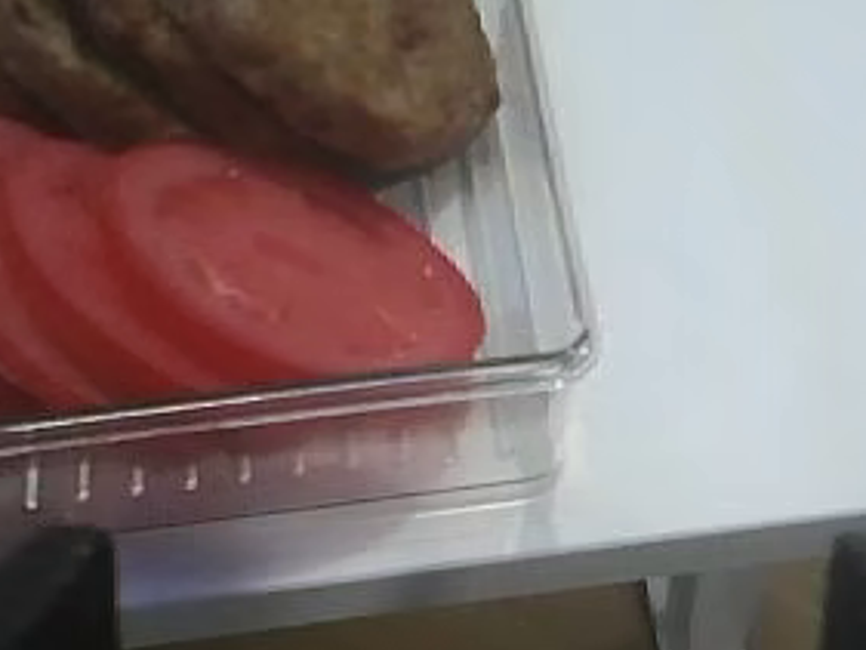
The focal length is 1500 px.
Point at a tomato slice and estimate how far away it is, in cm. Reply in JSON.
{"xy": [285, 272], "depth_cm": 29.9}
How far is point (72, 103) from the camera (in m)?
0.312
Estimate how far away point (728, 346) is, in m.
0.326
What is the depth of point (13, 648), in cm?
9.6
